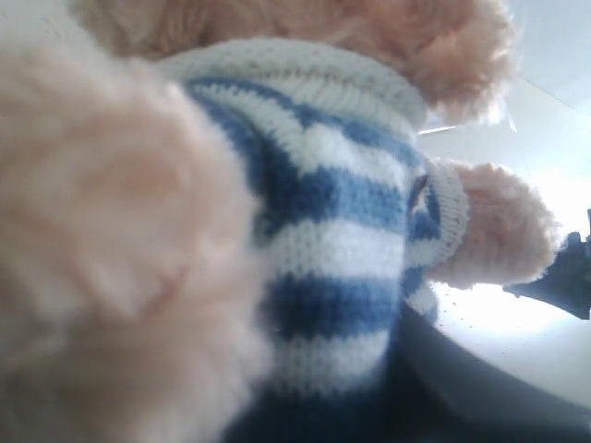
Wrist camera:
Query: Need depth of the surface at (545,156) from the camera. Answer in millimeters. Tell me briefly.
Result: Seen from the camera, the surface at (545,156) lies at a depth of 997mm.
Query: how far away is the surface at (580,171) from the camera in this shot
Answer in millimeters. Tell me briefly.
Result: The distance between the lens and the surface at (580,171) is 1156mm.
Query: The surface at (545,26) from the surface at (536,143), distance? Answer in millimeters. Tell me briefly.
Result: The surface at (536,143) lies at a distance from the surface at (545,26) of about 255mm.
